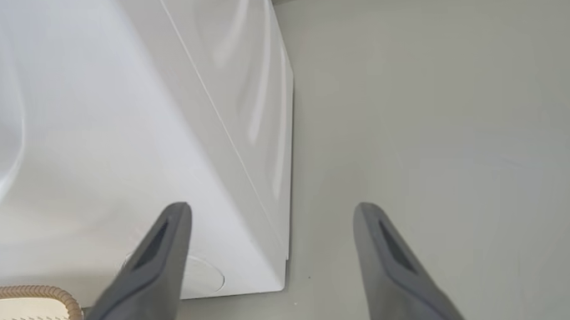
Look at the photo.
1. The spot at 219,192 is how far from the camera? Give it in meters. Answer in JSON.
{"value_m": 0.314}
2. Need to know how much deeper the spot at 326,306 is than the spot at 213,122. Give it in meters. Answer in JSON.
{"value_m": 0.126}
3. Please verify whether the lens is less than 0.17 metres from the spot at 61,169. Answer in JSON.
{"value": false}
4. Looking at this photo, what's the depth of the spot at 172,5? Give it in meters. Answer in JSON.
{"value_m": 0.268}
